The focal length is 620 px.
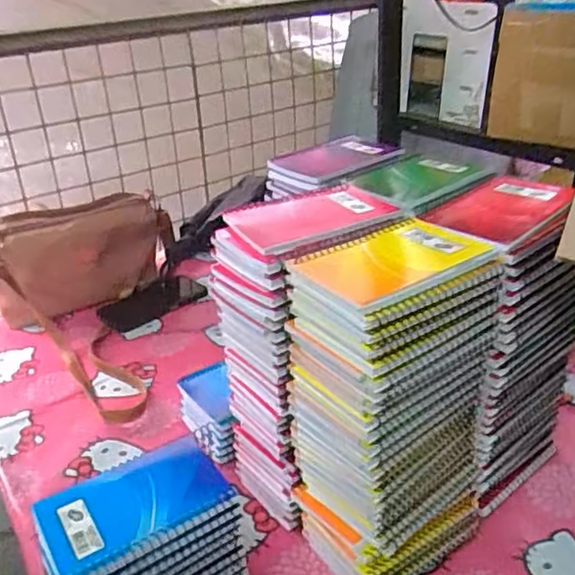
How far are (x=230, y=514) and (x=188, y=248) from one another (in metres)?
0.696

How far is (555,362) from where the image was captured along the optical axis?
0.575m

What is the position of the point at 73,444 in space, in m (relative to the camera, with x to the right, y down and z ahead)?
(-0.242, 0.177, 0.692)

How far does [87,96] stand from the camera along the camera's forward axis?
0.979 m

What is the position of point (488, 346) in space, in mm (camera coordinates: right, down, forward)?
(156, 46, 481)

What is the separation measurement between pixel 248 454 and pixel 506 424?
0.810ft

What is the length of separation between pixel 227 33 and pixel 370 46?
350 millimetres

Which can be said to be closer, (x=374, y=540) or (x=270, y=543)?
(x=374, y=540)

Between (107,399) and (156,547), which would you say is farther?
(107,399)

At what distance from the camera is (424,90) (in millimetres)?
1348

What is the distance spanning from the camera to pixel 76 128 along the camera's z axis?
0.984 metres

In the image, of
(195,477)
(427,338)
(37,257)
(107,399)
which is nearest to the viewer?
(427,338)

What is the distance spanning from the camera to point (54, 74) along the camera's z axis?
0.934 metres

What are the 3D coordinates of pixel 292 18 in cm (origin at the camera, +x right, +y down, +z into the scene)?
(1.0, -53.0, 120.9)

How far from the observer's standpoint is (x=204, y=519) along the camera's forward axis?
1.475ft

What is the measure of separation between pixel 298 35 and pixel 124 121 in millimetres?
440

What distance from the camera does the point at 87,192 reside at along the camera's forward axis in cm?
102.0

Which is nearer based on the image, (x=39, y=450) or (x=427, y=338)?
(x=427, y=338)

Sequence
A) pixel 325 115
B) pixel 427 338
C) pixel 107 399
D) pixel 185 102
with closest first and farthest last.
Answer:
pixel 427 338 → pixel 107 399 → pixel 185 102 → pixel 325 115

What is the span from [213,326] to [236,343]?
0.351m

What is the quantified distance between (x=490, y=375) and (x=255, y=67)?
0.850 meters

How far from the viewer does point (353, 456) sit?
44.5 centimetres

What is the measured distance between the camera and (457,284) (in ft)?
1.385
